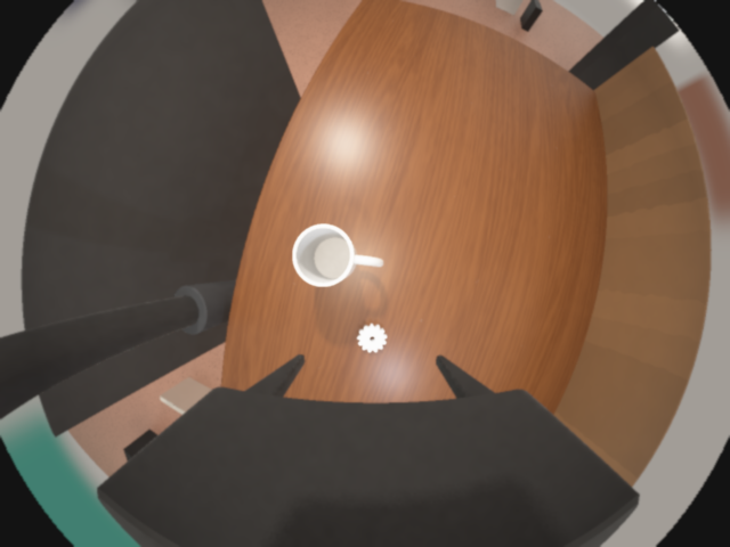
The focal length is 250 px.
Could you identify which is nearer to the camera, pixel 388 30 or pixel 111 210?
pixel 111 210

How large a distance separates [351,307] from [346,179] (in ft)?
0.663

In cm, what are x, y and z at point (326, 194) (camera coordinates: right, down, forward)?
(-6.0, -12.5, 37.6)

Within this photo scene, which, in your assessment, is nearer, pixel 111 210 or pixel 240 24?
pixel 111 210

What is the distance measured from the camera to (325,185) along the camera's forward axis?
1.232 ft

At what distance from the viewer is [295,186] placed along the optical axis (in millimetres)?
376

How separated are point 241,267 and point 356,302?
7.94 inches

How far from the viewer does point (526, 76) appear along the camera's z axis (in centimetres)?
36.3

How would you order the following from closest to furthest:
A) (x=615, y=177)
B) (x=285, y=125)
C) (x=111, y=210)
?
(x=111, y=210), (x=615, y=177), (x=285, y=125)

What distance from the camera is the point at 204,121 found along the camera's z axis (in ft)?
1.623

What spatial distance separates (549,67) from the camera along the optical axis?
360 mm

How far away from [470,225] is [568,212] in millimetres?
244

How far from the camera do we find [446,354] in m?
0.383

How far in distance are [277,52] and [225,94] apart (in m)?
0.327

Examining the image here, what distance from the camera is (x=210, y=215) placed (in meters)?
0.697

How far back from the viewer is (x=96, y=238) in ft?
0.938

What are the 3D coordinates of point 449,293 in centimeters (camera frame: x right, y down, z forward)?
(13.6, 3.2, 38.0)
